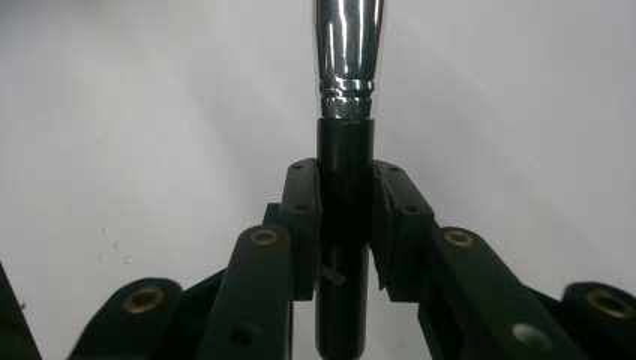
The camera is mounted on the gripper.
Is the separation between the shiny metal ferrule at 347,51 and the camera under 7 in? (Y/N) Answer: Y
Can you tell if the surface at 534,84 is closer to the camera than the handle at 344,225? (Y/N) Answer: N
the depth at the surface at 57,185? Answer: 18.7 cm
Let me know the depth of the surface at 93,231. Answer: 17.8 cm
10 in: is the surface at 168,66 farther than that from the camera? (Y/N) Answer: N
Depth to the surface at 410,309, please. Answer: 15.7 cm
